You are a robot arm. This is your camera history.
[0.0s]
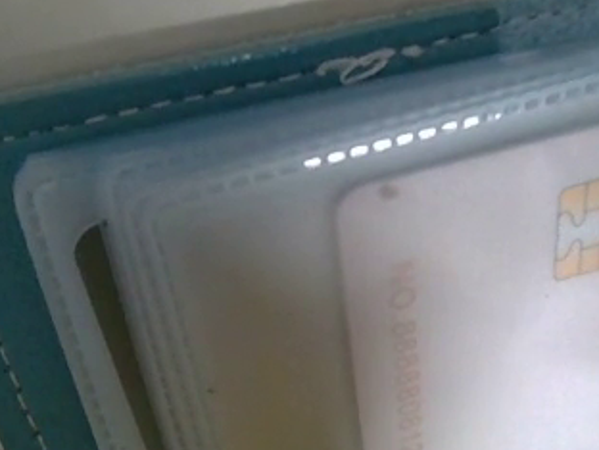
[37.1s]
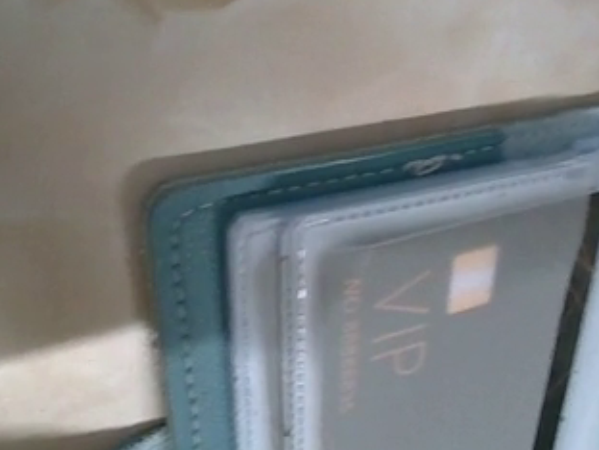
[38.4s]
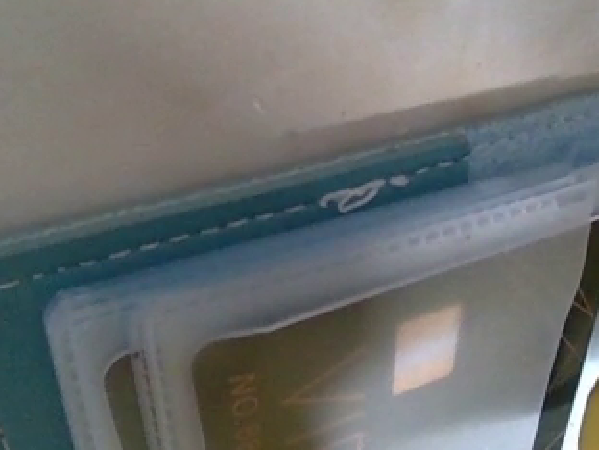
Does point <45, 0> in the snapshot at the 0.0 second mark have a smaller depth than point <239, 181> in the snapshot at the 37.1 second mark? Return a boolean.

true

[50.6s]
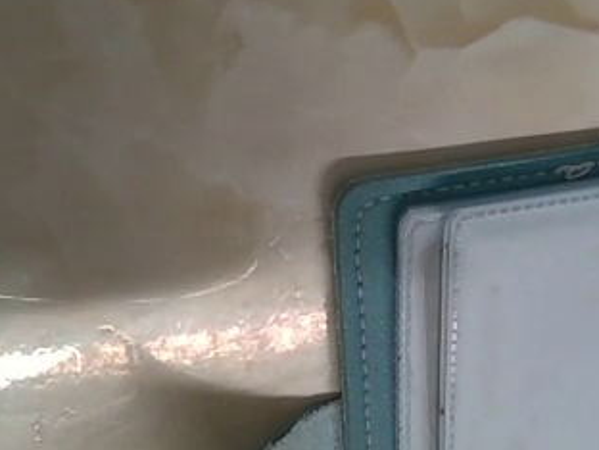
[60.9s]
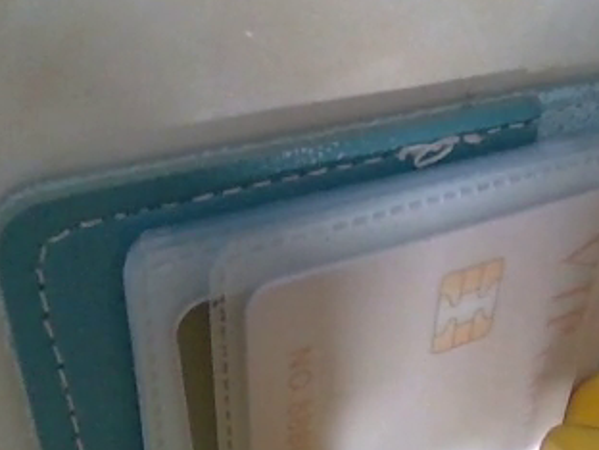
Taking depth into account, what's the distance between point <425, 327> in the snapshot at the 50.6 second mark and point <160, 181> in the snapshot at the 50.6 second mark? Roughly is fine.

2 in

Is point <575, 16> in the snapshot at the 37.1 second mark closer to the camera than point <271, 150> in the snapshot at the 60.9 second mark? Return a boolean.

false

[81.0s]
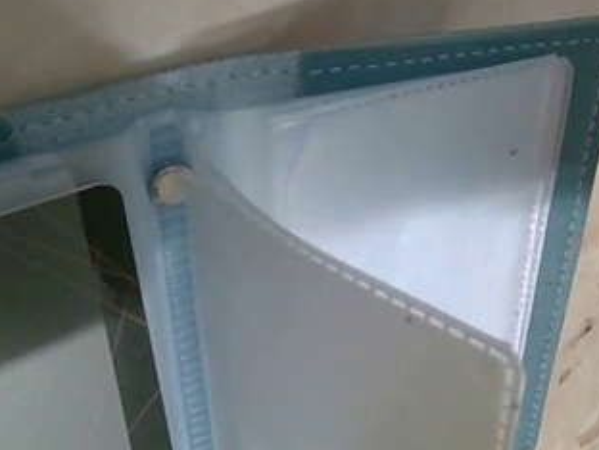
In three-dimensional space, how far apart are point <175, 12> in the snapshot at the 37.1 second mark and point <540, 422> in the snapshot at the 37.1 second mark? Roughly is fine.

4 in

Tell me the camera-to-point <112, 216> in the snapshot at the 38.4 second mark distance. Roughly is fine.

3 in

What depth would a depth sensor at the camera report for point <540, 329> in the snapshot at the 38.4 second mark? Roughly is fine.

4 in

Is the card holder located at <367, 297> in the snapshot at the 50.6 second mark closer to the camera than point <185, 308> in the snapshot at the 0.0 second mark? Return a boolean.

false

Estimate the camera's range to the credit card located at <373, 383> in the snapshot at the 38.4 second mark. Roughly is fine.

3 in

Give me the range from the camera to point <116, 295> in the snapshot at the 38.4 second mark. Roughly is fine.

3 in

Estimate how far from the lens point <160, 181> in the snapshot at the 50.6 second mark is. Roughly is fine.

5 in

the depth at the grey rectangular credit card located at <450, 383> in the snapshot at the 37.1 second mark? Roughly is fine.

5 in

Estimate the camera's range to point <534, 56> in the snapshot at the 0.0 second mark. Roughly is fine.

3 in

